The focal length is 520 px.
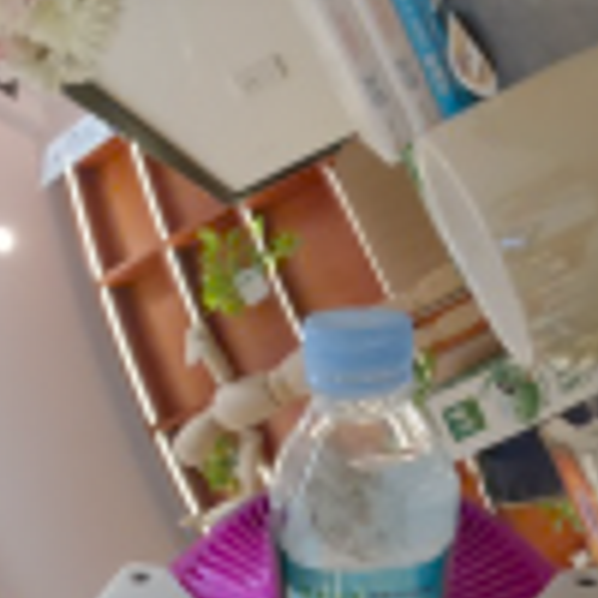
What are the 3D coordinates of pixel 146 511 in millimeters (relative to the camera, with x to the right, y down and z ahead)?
(-747, 1003, 2272)

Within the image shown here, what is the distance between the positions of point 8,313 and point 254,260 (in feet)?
3.800

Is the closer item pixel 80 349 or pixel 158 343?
pixel 80 349

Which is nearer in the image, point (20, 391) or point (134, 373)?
point (20, 391)

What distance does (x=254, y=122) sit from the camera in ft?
3.433

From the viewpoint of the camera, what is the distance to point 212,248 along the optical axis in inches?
93.31

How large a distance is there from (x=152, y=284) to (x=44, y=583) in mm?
1644

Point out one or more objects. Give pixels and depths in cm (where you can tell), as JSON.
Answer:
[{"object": "low wooden shelf", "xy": [218, 278], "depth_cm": 236.1}, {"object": "clear plastic water bottle", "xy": [367, 529]}]

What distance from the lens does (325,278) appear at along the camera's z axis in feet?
8.130

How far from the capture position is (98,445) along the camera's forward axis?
87.30 inches

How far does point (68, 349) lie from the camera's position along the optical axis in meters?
2.346

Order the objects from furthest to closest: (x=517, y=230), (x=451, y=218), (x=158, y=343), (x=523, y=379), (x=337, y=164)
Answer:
(x=158, y=343) → (x=337, y=164) → (x=523, y=379) → (x=451, y=218) → (x=517, y=230)

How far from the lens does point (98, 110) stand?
0.772 m

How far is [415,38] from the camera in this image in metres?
0.317

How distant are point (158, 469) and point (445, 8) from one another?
254.2cm

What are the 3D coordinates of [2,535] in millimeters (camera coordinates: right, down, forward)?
(-1052, 812, 1448)

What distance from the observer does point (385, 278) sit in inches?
39.41

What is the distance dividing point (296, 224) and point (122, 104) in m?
1.747
